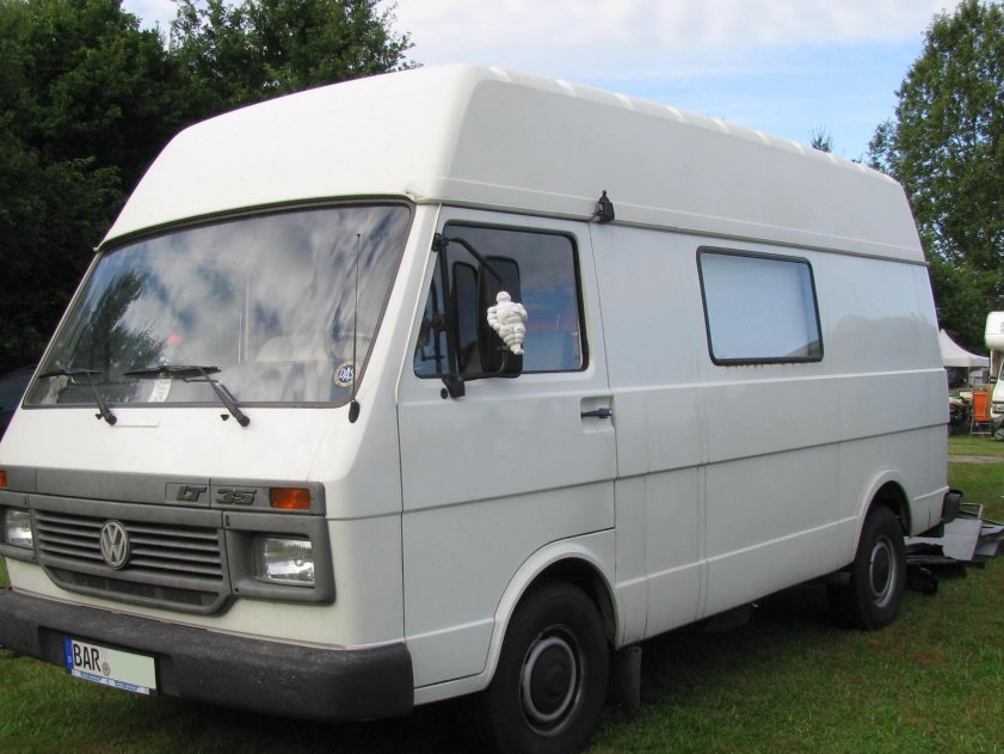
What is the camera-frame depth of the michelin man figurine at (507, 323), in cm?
405.5
